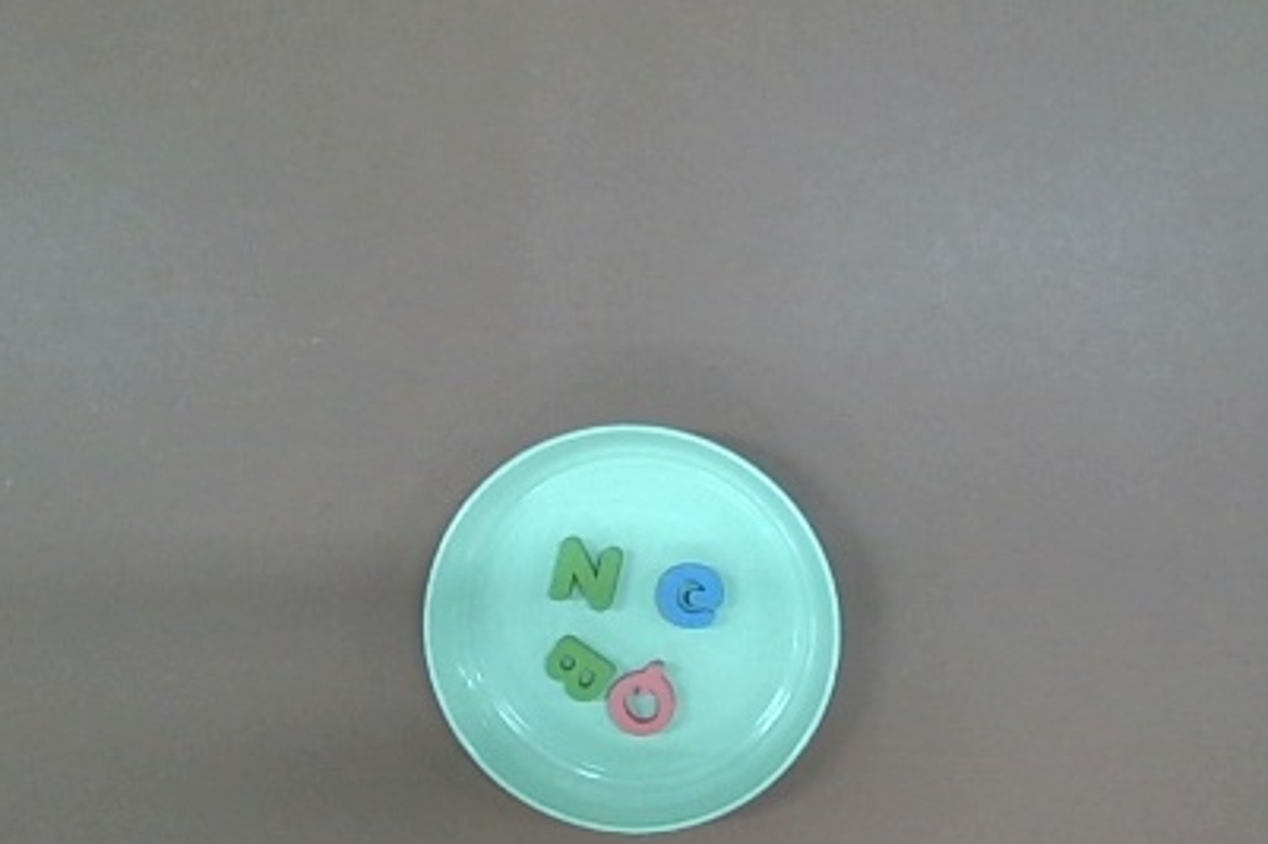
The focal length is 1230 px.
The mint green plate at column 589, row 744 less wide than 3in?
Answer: No.
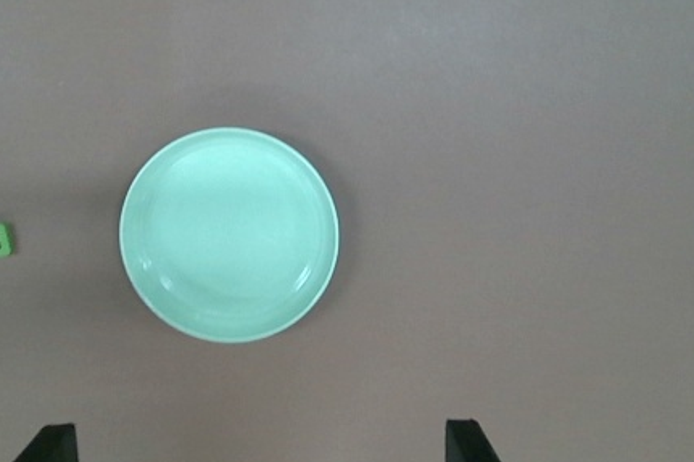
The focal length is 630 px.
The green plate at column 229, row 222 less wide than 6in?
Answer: No.
